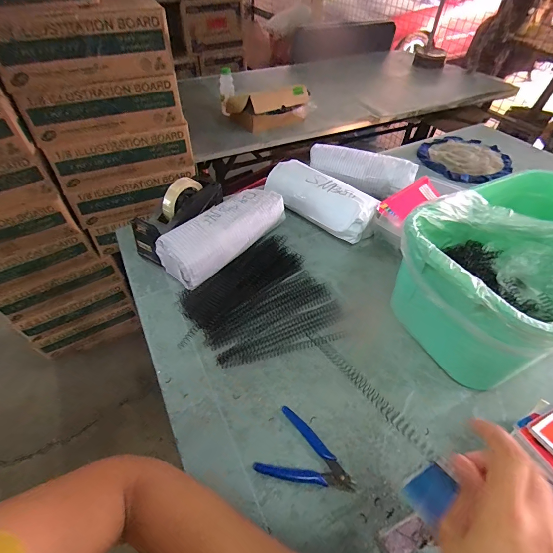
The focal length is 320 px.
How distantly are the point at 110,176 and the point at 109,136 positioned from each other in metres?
0.131

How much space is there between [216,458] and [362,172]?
67.7cm

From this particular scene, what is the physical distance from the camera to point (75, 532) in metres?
0.255

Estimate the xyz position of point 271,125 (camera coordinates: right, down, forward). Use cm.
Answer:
(-2.4, -68.4, 146.8)

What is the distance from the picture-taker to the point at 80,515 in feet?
0.865

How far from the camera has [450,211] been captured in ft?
1.631

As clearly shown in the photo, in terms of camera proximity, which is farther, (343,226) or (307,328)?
(343,226)

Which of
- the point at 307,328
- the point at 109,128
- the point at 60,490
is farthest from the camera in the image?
the point at 109,128

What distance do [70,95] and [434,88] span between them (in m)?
2.172

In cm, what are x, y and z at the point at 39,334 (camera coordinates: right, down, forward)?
(-104.5, 25.7, 142.6)

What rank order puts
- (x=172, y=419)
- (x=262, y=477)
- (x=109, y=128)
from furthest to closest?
(x=109, y=128) > (x=172, y=419) > (x=262, y=477)

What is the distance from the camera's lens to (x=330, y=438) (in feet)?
1.431

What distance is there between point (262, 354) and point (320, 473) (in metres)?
0.183

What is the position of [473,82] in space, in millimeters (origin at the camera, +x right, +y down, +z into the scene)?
(1359, -1338, 2233)

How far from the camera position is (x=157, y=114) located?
1.065 metres

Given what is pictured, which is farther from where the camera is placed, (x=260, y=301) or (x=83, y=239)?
(x=83, y=239)

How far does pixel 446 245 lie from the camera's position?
0.569m

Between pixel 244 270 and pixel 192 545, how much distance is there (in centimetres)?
41.4

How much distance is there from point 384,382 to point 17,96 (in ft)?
4.762

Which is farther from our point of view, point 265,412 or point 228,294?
point 228,294

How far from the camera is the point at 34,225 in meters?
1.152

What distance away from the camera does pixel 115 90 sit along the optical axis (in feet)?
3.318

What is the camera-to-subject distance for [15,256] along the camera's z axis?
1.150 metres
